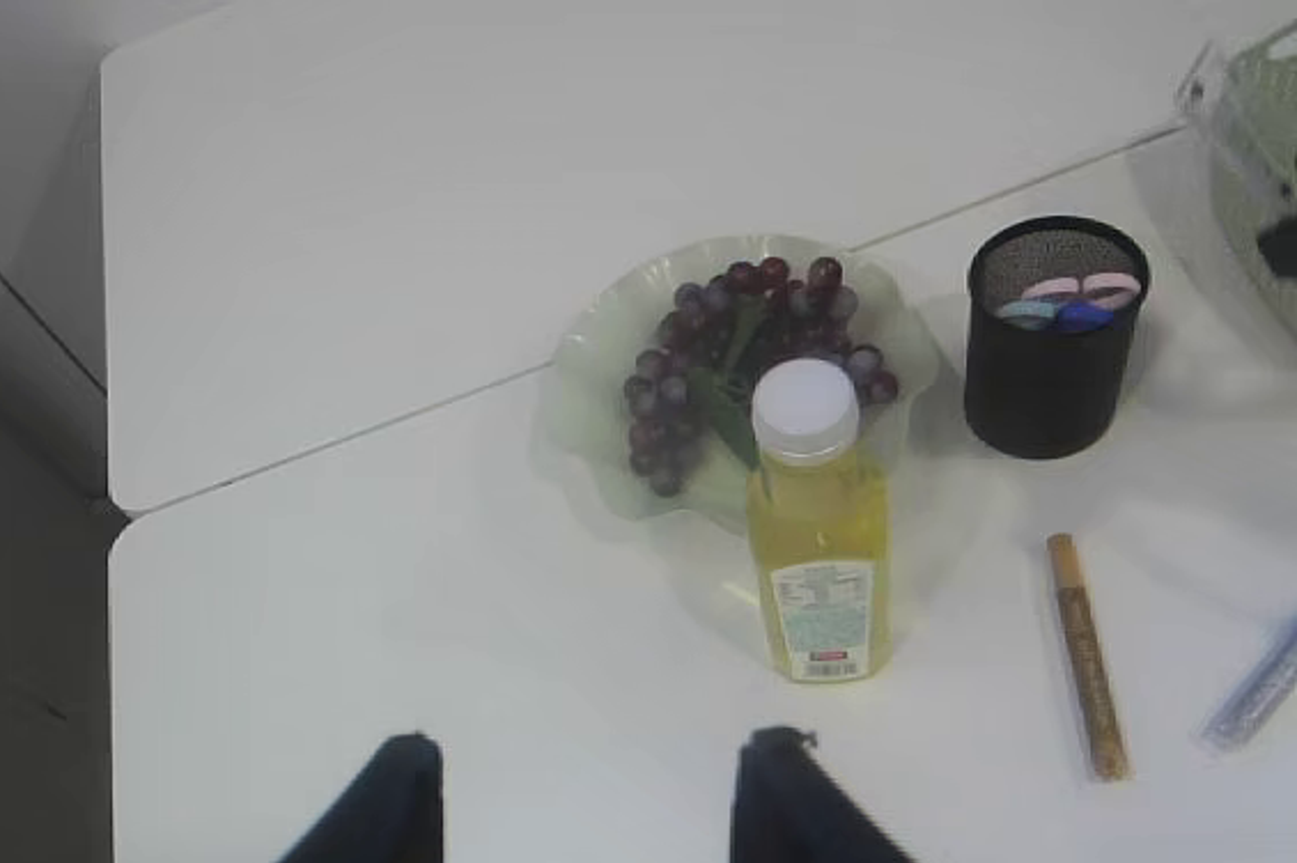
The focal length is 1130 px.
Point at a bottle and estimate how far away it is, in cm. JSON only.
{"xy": [820, 494], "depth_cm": 45.7}
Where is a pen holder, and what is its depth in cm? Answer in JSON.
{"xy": [1038, 384], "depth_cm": 57.7}
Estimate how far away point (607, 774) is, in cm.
58.6
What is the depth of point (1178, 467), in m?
0.604
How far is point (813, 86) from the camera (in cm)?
84.1
